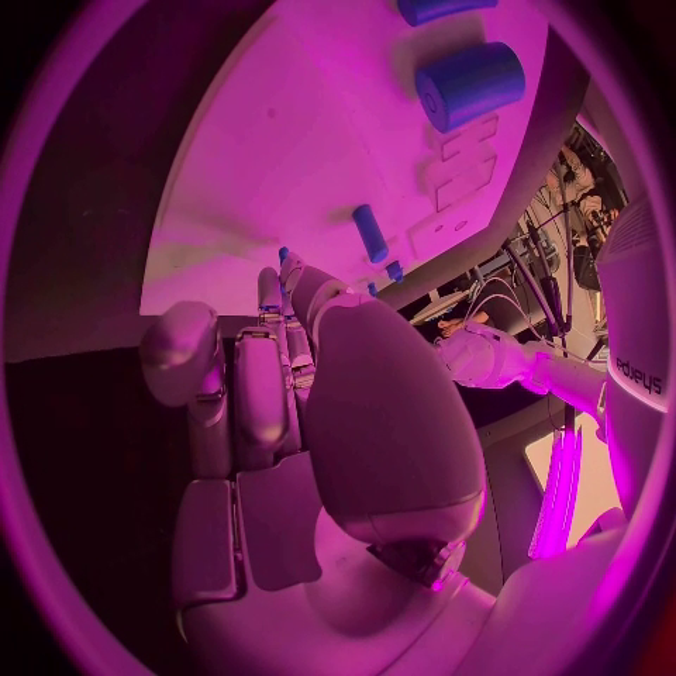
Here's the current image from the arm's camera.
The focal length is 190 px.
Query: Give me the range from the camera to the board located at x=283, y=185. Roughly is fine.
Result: Around 11 centimeters.
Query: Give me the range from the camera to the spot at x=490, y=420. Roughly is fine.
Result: Around 263 centimeters.
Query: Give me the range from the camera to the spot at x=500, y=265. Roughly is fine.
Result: Around 105 centimeters.
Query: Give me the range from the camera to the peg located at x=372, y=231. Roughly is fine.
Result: Around 14 centimeters.
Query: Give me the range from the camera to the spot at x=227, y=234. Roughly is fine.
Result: Around 13 centimeters.
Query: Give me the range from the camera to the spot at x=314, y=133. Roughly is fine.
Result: Around 9 centimeters.
